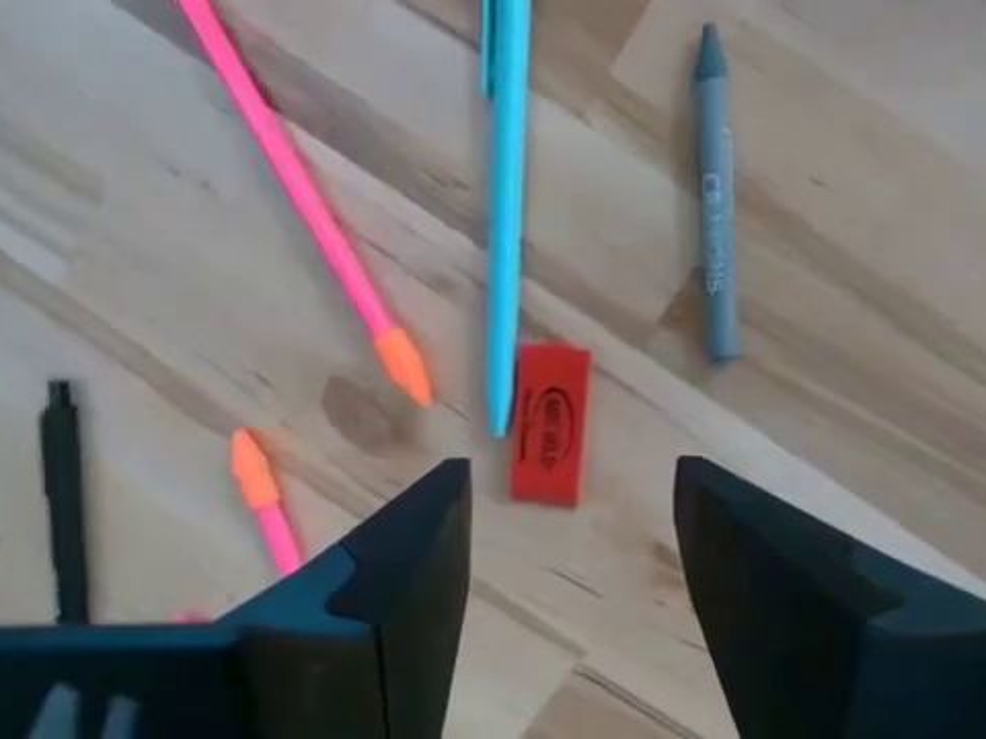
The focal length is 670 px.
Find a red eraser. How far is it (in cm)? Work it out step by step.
Position in the image: (547, 450)
Opposite edges: (543, 504), (557, 342)
Size in the image = √((557 − 543)² + (504 − 342)²) = 163 px
Physical size ≈ 5.0 cm
Depth = focal length × physical size / size in the image = 670 × 5.0 / 163 = 20.6 cm
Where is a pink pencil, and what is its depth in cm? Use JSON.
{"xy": [305, 216], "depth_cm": 19.7}
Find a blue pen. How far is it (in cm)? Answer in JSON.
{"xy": [506, 208], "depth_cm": 18.7}
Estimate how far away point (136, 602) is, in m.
0.234
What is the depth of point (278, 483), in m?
0.218
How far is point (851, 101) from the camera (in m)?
0.174
